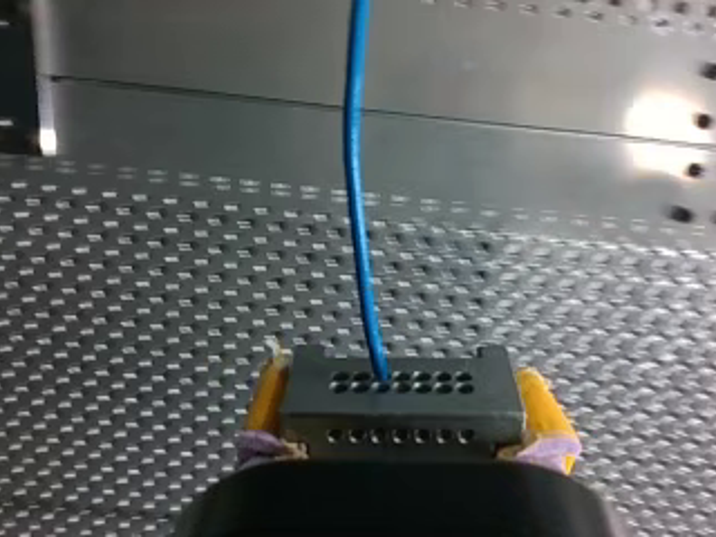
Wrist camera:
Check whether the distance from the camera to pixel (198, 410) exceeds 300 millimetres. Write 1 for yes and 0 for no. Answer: 1
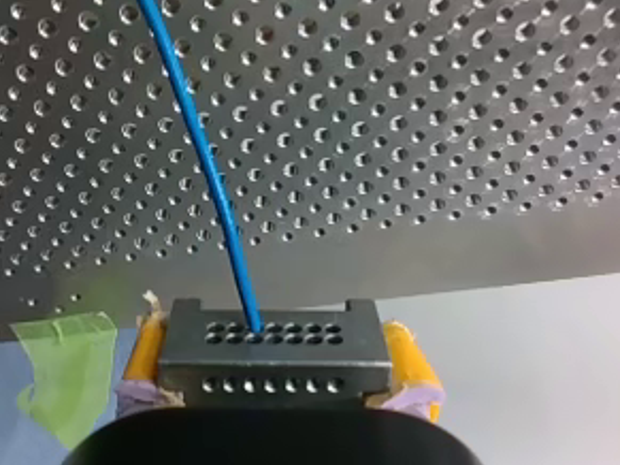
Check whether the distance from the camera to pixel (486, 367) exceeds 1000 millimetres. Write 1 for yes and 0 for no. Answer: 0
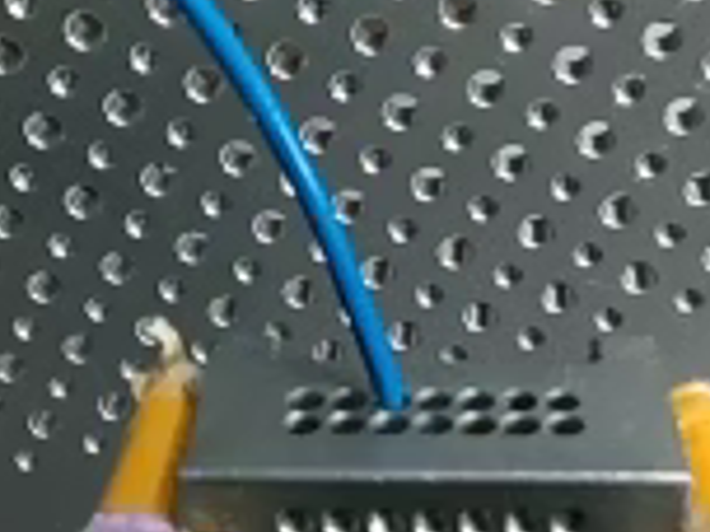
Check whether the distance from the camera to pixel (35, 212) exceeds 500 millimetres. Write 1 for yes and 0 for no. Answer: 0
